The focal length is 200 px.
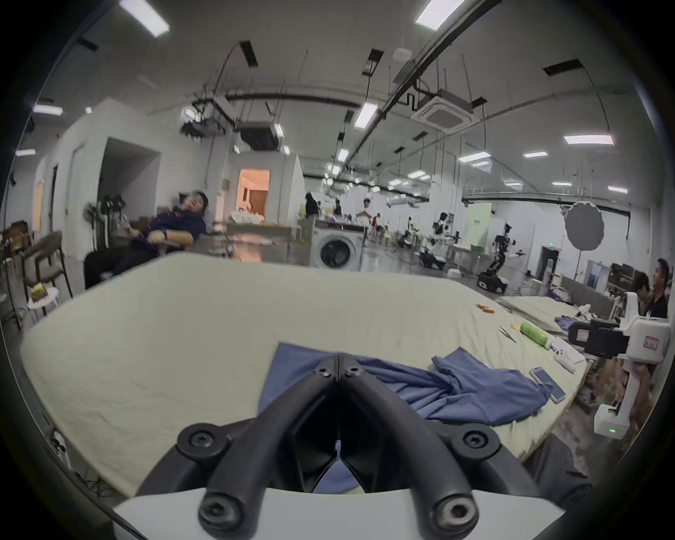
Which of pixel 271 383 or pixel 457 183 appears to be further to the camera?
pixel 457 183

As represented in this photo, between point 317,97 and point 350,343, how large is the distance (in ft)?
17.41

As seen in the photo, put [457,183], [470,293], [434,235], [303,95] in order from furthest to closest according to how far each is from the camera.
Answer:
1. [457,183]
2. [434,235]
3. [303,95]
4. [470,293]

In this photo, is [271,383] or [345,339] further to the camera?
[345,339]

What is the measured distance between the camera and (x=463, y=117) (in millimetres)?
2508

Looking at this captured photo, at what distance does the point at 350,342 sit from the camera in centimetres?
50.1

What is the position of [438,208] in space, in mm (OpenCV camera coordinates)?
(3763, -2314, 6606)

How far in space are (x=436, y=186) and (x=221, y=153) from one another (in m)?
7.86

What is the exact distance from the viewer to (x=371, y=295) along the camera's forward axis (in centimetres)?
87.5

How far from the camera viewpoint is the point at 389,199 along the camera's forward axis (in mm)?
8426

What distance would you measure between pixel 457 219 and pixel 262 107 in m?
8.94

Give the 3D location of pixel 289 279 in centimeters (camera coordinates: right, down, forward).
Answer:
(-22.9, 4.4, 91.4)

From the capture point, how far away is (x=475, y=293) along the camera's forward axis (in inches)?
44.33

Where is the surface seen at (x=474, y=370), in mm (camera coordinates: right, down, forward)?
(356, 261, 397)

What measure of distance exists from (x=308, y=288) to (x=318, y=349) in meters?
0.41

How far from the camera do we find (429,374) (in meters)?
0.37

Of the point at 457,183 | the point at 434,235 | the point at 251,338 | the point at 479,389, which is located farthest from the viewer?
the point at 457,183

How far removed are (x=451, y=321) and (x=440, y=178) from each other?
24.840ft

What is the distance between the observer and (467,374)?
1.161 ft

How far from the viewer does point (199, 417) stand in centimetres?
20.4

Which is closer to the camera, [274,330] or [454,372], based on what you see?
[454,372]

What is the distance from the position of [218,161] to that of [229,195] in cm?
133.3

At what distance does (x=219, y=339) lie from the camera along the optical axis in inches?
16.05
